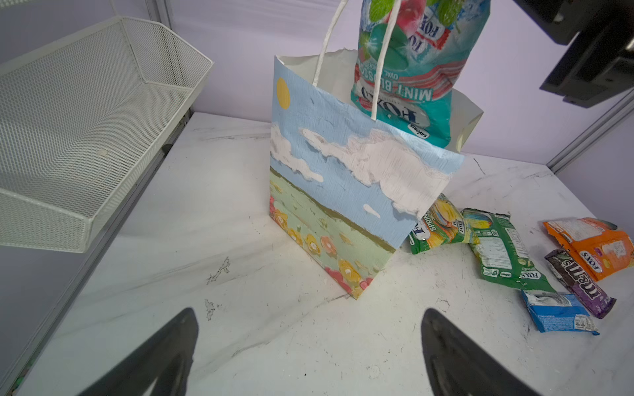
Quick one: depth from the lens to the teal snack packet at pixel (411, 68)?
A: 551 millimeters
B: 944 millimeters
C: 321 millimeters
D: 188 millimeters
D
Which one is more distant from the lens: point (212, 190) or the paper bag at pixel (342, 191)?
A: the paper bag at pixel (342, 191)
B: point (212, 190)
B
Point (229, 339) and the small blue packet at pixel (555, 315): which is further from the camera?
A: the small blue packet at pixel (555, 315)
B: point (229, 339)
A
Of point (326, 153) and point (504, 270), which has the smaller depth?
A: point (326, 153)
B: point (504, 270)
A
